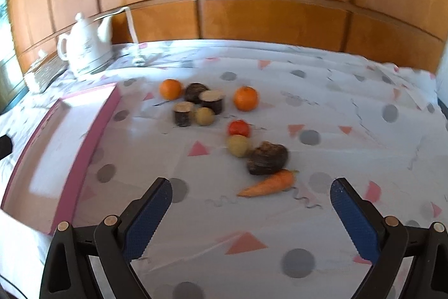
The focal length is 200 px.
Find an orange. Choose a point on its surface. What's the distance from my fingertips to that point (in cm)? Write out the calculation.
Where the fingertips would meet: at (252, 175), depth: about 12.9 cm
Orange: at (245, 96), depth: about 29.5 cm
Ahead = object depth - fingertip depth = 29.5 - 12.9 = 16.6 cm
Right of the fingertips: about -0.9 cm
Down from the fingertips: about -7.4 cm
Total distance = sqrt(ahead^2 + right^2 + down^2) = sqrt(16.6^2 + (-0.9)^2 + (-7.4)^2) = 18.2 cm
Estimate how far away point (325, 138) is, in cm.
26.7
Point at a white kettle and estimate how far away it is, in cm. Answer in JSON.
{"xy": [87, 51], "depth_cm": 37.8}
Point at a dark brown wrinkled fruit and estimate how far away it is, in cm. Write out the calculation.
Position in the image: (270, 158)
Opposite edges: (249, 155), (285, 164)
Apparent size = sqrt((285 - 249)^2 + (164 - 155)^2) = 37 px
True size: about 4.0 cm
Distance = focal length * true size / apparent size = 200 * 4.0 / 37 = 21.6 cm
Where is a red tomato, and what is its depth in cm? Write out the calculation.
Position in the image: (241, 127)
Opposite edges: (228, 127), (250, 129)
Apparent size = sqrt((250 - 228)^2 + (129 - 127)^2) = 22 px
True size: about 2.9 cm
Distance = focal length * true size / apparent size = 200 * 2.9 / 22 = 26.4 cm
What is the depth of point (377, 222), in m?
0.06
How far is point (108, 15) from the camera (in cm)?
45.1
